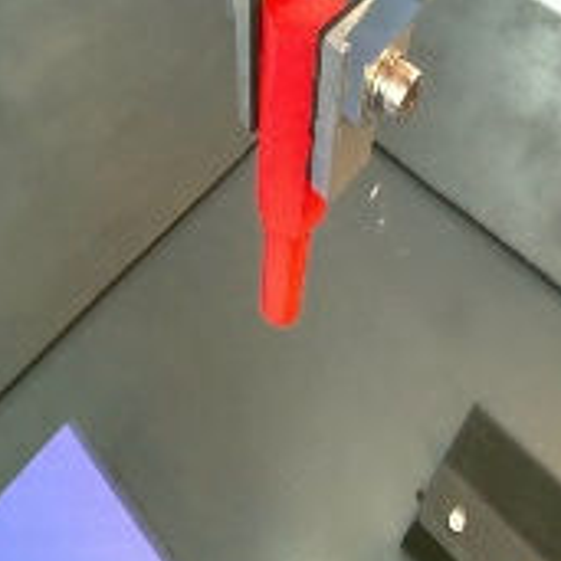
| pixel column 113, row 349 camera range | 0.414 meters |
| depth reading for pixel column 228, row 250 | 0.463 meters |
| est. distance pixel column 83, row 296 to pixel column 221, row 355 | 0.119 meters |
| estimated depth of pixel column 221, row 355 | 0.417 meters |
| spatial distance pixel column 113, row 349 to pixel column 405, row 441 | 0.235 meters |
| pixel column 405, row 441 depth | 0.395 meters |
